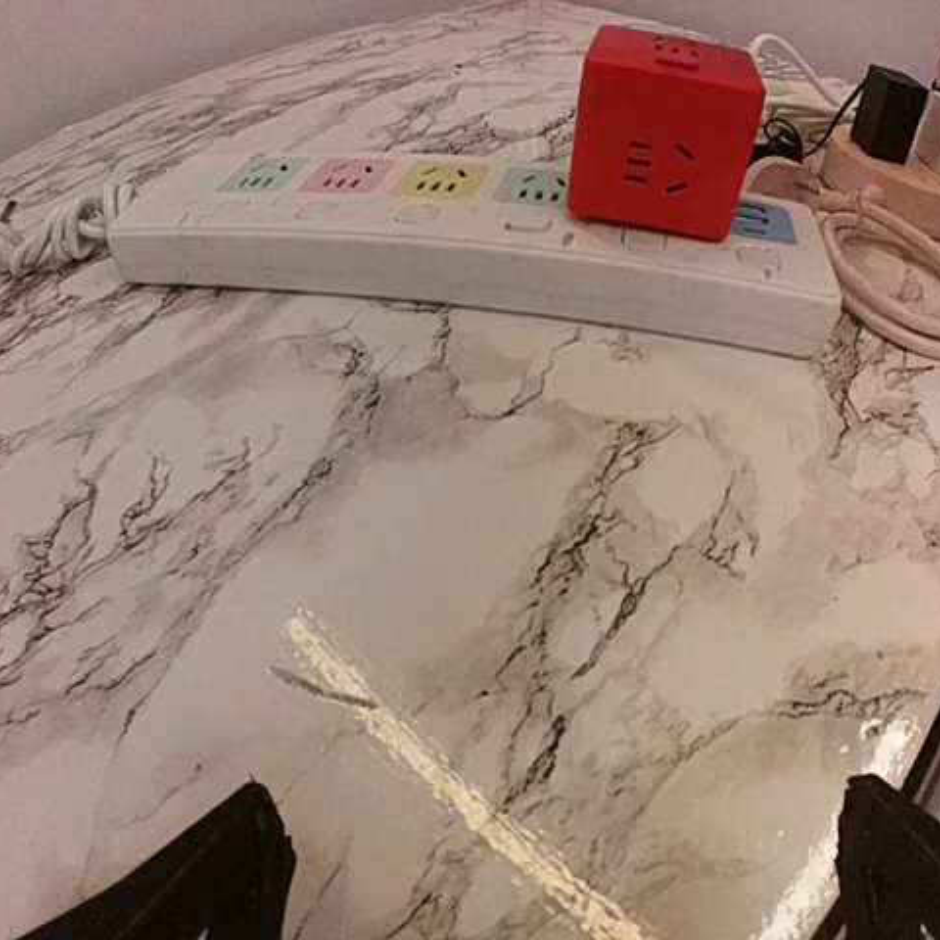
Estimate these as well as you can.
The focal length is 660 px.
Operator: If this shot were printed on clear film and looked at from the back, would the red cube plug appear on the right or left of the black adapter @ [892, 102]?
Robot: right
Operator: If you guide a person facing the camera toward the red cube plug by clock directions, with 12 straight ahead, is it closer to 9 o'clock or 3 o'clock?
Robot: 9 o'clock
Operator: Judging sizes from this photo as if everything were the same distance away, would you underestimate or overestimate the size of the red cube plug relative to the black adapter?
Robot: overestimate
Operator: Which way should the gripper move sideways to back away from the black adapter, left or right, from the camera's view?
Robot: left
